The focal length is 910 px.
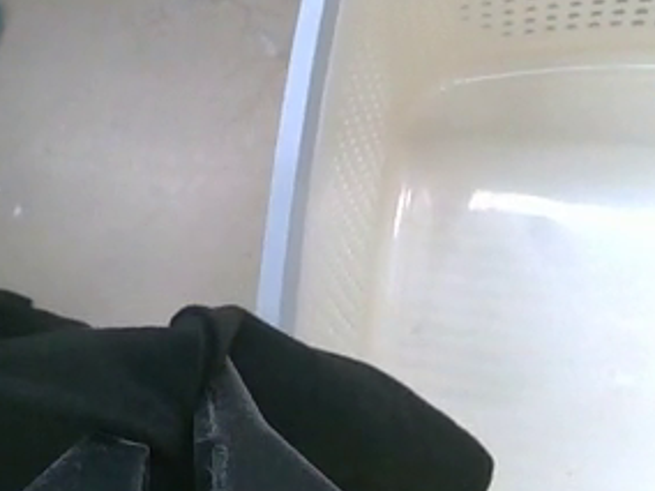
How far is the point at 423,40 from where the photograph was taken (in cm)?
46.6

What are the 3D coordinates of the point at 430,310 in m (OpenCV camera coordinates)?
(0.052, 0.034, 0.484)

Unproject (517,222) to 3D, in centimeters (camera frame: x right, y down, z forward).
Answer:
(9.7, -1.2, 48.9)

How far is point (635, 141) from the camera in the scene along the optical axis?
49.2 centimetres

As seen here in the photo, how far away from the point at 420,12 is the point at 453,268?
132 mm

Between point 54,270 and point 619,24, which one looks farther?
point 54,270

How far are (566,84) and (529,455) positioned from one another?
0.195 meters

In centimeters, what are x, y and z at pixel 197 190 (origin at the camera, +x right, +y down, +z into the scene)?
(-7.7, -3.2, 52.9)

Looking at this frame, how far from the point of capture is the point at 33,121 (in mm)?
559

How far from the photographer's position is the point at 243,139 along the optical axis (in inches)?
21.01

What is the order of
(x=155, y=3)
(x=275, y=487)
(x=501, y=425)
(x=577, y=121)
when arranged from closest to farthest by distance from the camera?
(x=275, y=487), (x=501, y=425), (x=577, y=121), (x=155, y=3)

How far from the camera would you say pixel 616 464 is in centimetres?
45.1

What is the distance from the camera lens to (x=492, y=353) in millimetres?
473

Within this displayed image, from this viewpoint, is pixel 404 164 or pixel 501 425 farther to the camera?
pixel 404 164

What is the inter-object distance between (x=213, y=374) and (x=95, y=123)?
45.1 cm

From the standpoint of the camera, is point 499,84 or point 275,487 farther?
point 499,84

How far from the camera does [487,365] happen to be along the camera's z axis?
18.57 inches

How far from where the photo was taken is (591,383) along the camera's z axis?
46.2 centimetres

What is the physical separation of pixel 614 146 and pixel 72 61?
0.325 metres

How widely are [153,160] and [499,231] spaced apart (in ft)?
0.669

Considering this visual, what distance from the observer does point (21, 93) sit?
566 mm

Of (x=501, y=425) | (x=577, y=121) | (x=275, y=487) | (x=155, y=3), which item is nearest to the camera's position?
(x=275, y=487)

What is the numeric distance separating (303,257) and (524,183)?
20.9cm
